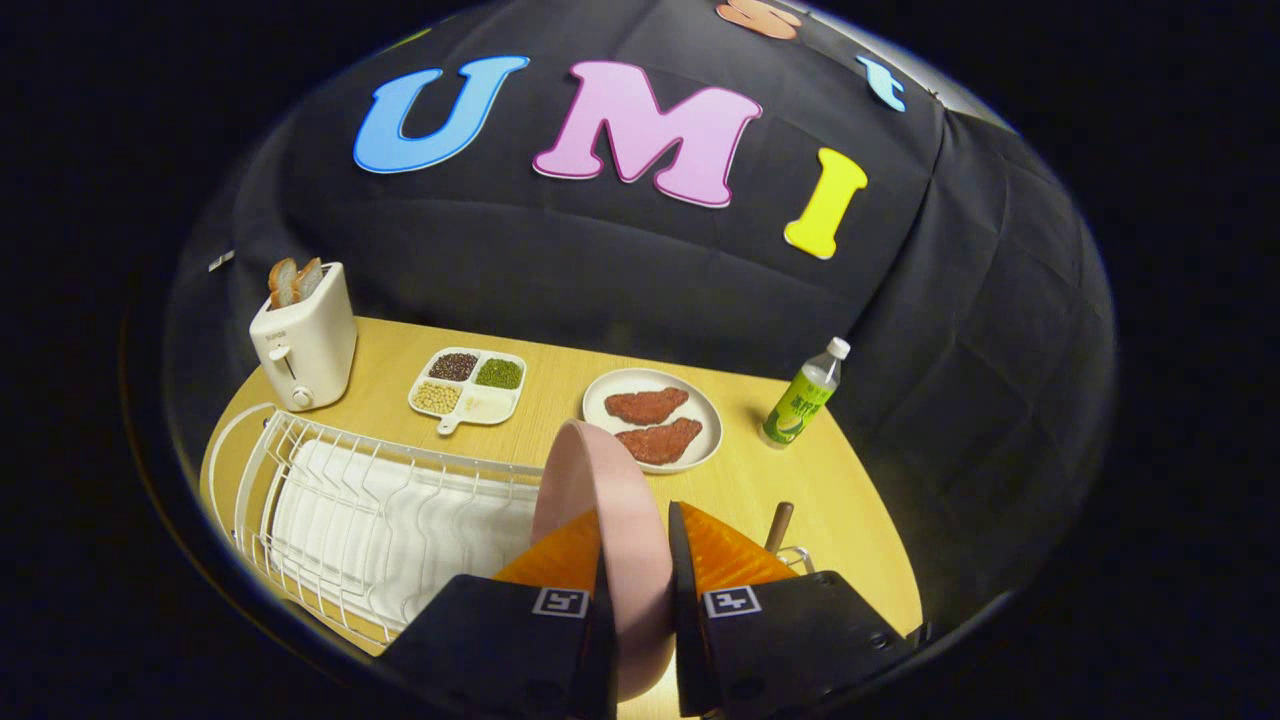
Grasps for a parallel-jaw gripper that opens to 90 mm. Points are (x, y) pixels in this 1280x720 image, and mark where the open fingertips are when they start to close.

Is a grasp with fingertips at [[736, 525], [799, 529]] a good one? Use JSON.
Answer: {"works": true}

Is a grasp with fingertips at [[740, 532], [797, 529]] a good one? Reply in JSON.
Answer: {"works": true}

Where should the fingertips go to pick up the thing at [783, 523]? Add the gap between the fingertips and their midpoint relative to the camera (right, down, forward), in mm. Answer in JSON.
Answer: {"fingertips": [[740, 541], [797, 522]], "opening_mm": 60, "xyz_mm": [94, 138, 210]}

